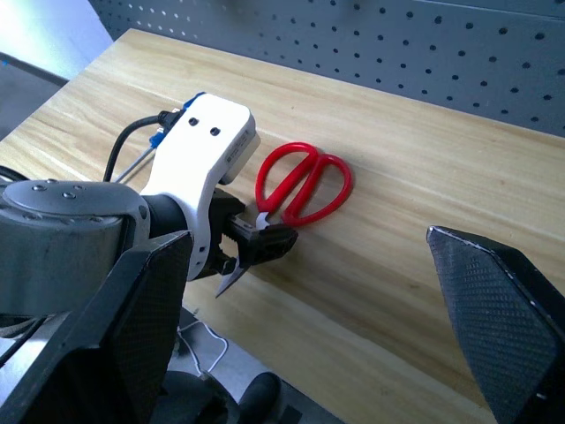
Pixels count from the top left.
> Quick one: depth of the scissors at <312, 165>? Give it in centimetres. Just the number.
33.1
> How wide is the scissors at <312, 165>, so I know how far to open the claw? Give it in centimetres. Just the number.
9.2
